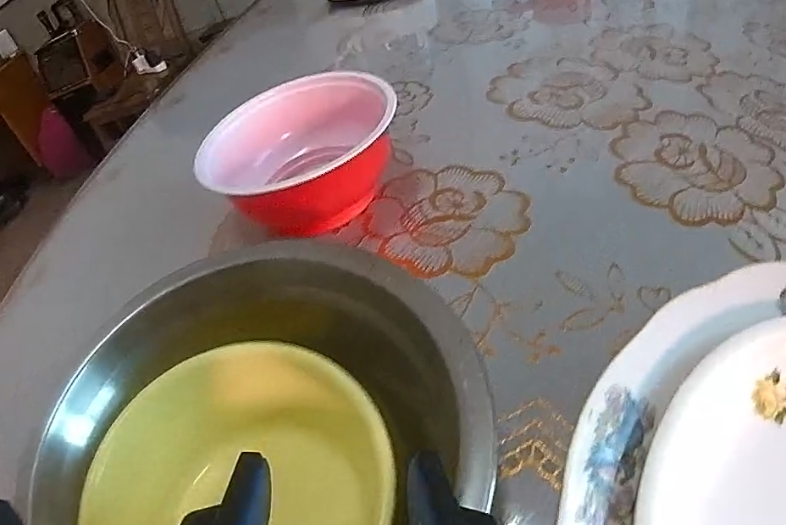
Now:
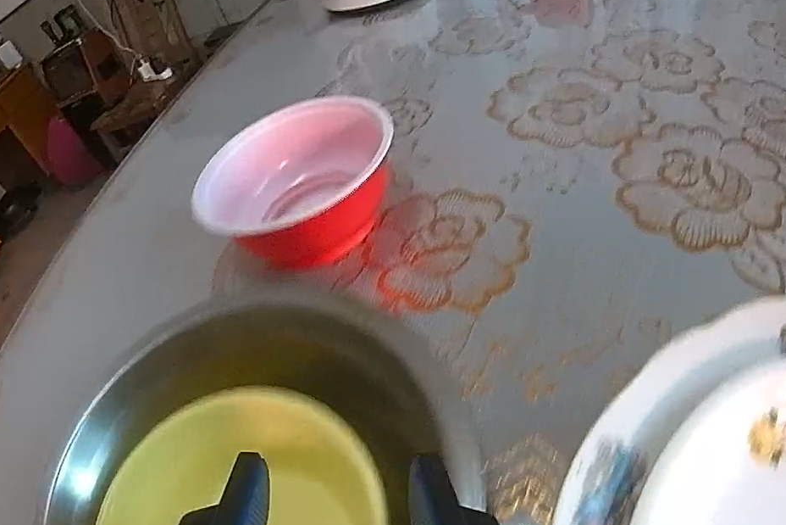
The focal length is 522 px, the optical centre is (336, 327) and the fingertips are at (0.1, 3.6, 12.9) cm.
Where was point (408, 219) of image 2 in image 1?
[408, 191]
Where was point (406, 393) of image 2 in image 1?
[415, 347]
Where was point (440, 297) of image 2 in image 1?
[441, 263]
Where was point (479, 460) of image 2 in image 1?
[491, 411]
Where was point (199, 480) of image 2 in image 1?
[200, 437]
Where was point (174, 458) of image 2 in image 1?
[173, 412]
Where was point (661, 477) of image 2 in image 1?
[669, 432]
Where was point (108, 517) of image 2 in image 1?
[102, 470]
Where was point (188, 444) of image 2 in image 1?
[188, 399]
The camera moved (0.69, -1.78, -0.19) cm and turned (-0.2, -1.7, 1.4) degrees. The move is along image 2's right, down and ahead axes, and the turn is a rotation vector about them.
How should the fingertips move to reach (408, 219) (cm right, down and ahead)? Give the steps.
Same point in image 1: (408, 191)
Lens distortion: too large to triangulate
Estimated depth ≈ 28.4 cm
Right of the camera = (x - centre x) · depth / focal length = (408 - 336) · 28.4 / 522 = 3.9 cm
Down from the camera = (y - centre y) · depth / focal length = (219 - 327) · 28.4 / 522 = -5.9 cm
From the fingertips = (right, down, depth) - fingertips = (3.9, -5.9, 28.4) - (0.1, 3.6, 12.9) = (3.8, -9.5, 15.5) cm
Between the fingers? no
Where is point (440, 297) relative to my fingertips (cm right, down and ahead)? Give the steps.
Same point in image 1: (441, 263)
Lens distortion: small
Without the rotation = (441, 263) rotated by (0.2, 1.7, -1.4) degrees = (456, 258)
Parallax in y = 258 - 297 = -39 px
Pixels from centre = 258 - 327 = -69 px
Depth = (focal length · move down - pixels from centre · move ahead) / parallax = (522 · (-1.78) - (-69) · (-0.19)) / (-39) = (-929.16 - 13.11) / (-39) = -942.27 / (-39) = 24.2 cm
Right of the camera = (x - centre x) · depth / focal length = (440 - 336) · 24.2 / 522 = 4.8 cm
Down from the camera = (y - centre y) · depth / focal length = (297 - 327) · 24.2 / 522 = -1.4 cm
From the fingertips = (right, down, depth) - fingertips = (4.8, -1.4, 24.2) - (0.1, 3.6, 12.9) = (4.7, -5.0, 11.3) cm
Between the fingers? no
